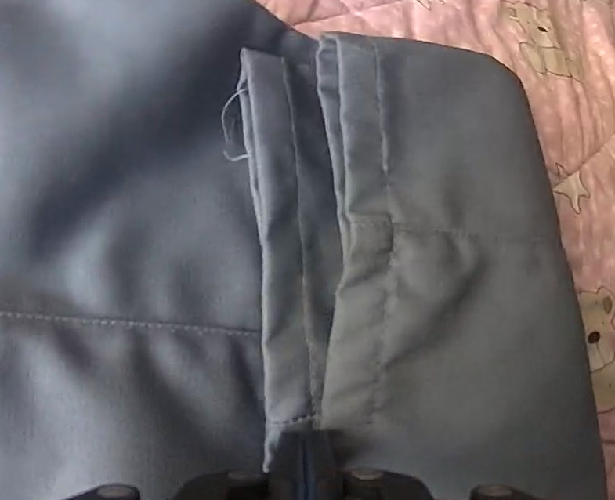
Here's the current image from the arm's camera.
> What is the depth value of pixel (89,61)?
6.2 inches
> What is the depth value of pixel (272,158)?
6.9 inches
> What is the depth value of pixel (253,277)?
6.7 inches
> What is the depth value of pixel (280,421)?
6.1 inches
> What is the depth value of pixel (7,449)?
4.8 inches
